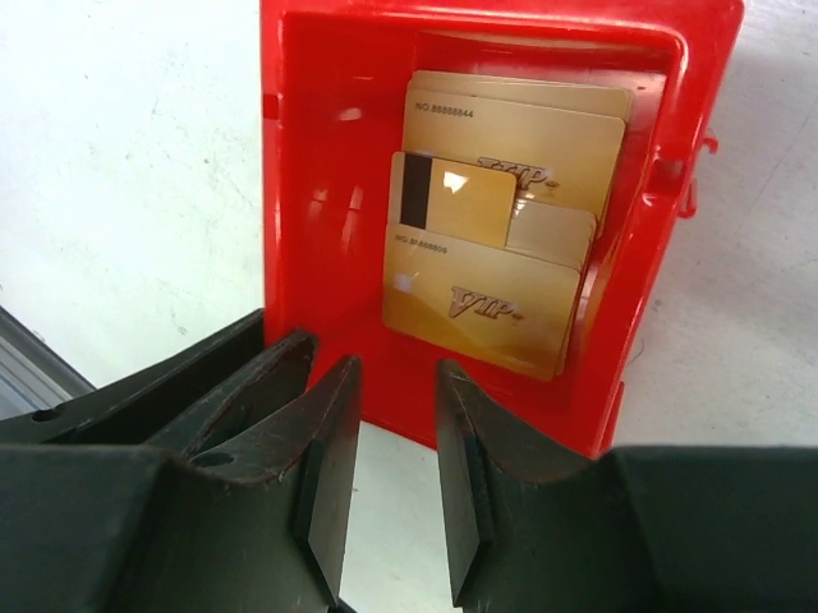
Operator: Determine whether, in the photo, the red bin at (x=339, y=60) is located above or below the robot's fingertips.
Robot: Above
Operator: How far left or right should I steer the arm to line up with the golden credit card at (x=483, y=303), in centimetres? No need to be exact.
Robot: Right: 4 cm
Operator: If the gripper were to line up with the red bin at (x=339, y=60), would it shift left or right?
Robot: Left
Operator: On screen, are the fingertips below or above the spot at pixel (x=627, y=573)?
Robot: Above
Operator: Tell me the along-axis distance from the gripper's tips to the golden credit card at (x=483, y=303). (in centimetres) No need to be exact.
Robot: ~6 cm
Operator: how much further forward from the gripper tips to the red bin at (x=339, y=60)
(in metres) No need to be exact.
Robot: ~0.08 m
